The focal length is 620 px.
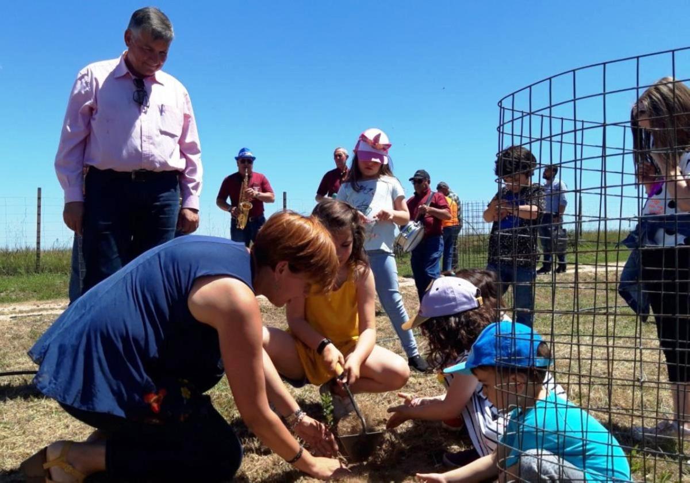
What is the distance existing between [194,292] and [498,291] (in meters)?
0.87

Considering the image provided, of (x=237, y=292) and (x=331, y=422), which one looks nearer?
(x=237, y=292)

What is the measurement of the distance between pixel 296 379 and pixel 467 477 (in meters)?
0.97

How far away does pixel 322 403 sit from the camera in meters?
2.54

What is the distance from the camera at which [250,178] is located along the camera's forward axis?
6.77 m

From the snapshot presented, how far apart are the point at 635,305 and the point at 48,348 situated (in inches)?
86.0

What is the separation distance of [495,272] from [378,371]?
1014mm

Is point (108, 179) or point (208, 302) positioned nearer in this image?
point (208, 302)

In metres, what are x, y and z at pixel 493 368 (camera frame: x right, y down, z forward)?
(0.44, 0.38, 1.85)

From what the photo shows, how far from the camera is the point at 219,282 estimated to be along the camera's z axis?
169 centimetres

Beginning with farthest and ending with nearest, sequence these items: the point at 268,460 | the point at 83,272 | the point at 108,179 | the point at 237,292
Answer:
the point at 83,272 → the point at 108,179 → the point at 268,460 → the point at 237,292

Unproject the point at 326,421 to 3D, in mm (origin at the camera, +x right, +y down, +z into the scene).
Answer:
(-78, 748, 2566)

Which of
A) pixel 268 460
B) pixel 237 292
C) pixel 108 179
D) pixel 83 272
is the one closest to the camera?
pixel 237 292

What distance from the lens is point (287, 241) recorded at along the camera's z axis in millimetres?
1722

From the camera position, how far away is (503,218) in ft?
12.3

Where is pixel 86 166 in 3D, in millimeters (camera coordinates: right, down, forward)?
(-1184, -344, 2832)

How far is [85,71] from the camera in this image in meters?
2.82

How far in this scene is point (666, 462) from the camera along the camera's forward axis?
2150mm

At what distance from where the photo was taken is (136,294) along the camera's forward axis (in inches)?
71.7

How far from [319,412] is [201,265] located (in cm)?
130

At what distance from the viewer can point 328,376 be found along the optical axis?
2.51m

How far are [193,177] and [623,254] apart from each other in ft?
19.5

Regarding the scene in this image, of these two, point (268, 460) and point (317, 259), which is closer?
point (317, 259)
